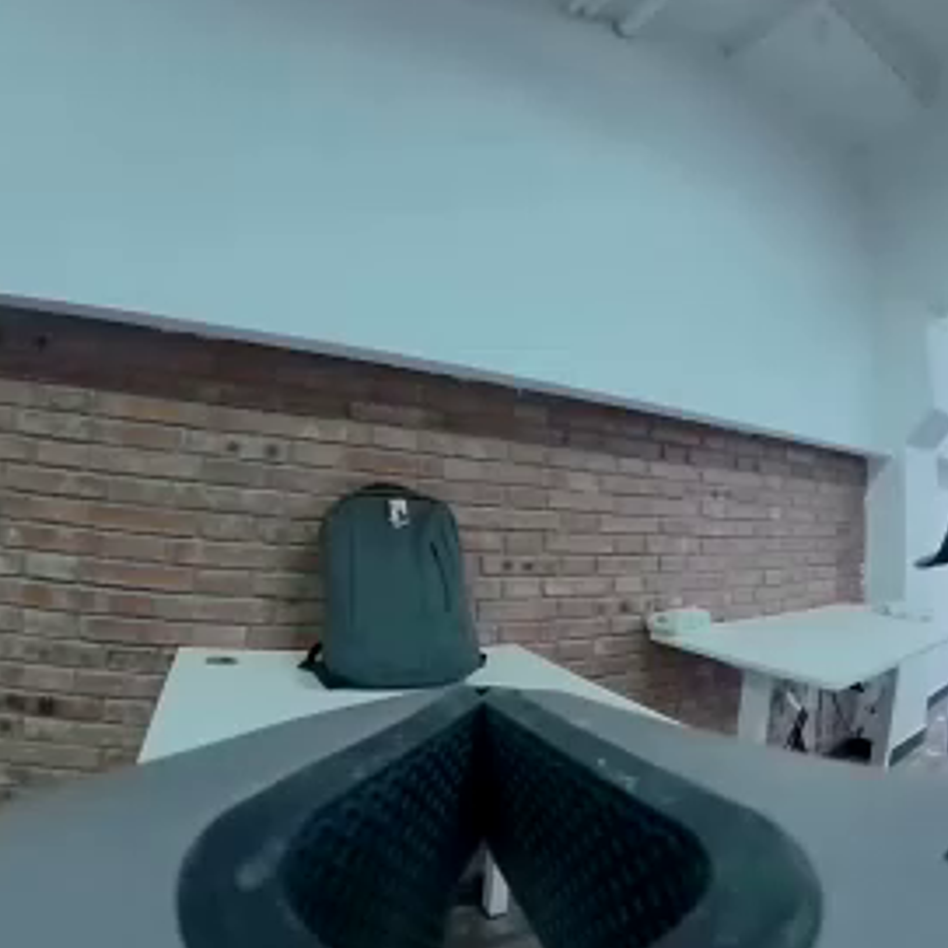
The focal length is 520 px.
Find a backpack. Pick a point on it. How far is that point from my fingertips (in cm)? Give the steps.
Where the fingertips would meet: at (505, 679), depth: about 11.0 cm
Backpack: at (400, 613), depth: about 92.6 cm
Forward = object depth - fingertip depth = 92.6 - 11.0 = 81.6 cm
Right of the fingertips: about -13.3 cm
Down from the fingertips: about 26.9 cm
Distance = sqrt(forward^2 + right^2 + down^2) = sqrt(81.6^2 + (-13.3)^2 + 26.9^2) = 86.9 cm
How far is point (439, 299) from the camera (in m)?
1.174
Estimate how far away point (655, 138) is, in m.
1.549
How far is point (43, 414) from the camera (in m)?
0.929
